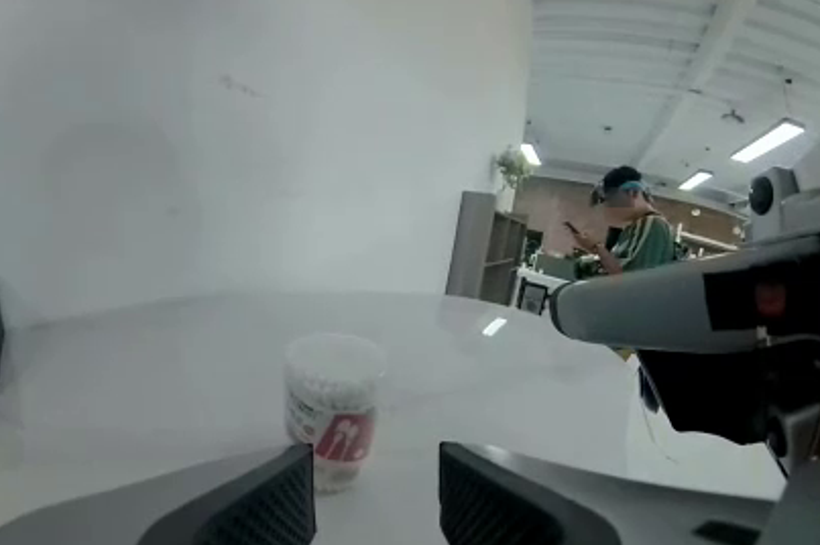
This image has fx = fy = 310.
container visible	yes
